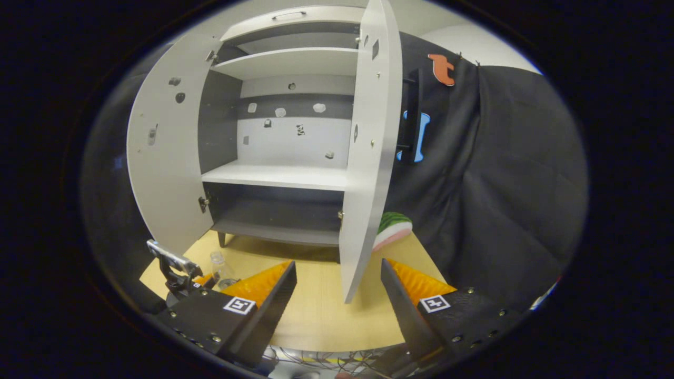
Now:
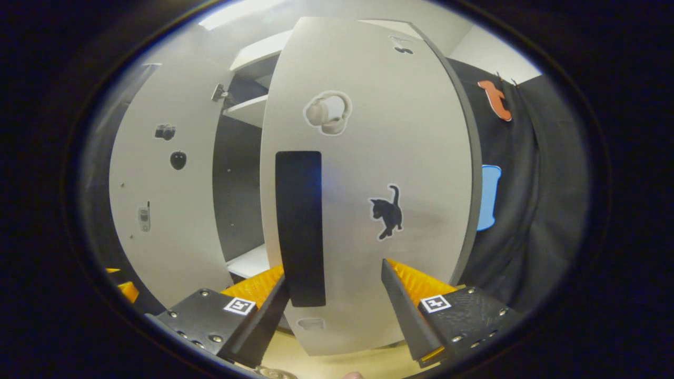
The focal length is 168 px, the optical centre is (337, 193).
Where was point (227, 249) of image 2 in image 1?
[202, 165]
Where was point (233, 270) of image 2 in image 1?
[205, 180]
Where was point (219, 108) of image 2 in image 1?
[209, 65]
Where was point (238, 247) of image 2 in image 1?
[210, 164]
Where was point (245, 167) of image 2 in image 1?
[219, 105]
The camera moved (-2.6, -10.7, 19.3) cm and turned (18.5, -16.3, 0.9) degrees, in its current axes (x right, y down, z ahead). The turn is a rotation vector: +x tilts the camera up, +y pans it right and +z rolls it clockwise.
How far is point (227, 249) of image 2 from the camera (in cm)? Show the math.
In image 1: (202, 165)
Lens distortion: too large to triangulate
Estimated depth ≈ 34.3 cm
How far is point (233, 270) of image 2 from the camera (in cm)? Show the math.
In image 1: (205, 180)
Lens distortion: too large to triangulate
Estimated depth ≈ 31.7 cm
